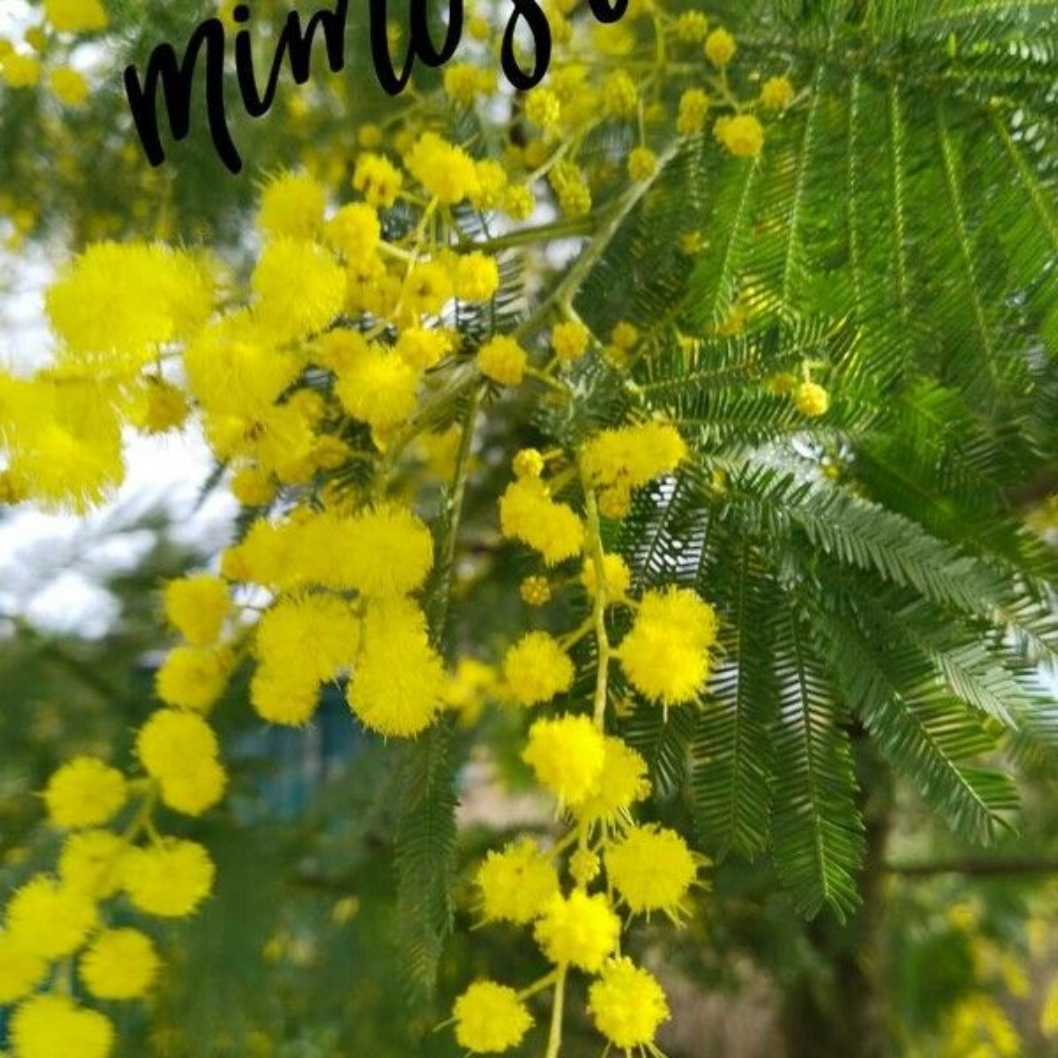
The actual length of the cluster of yellow flowers seen at [591, 757] is close to 7.7 centimetres.
The z-distance from the camera to the flower stem seen at [598, 600] is 25.6 centimetres.
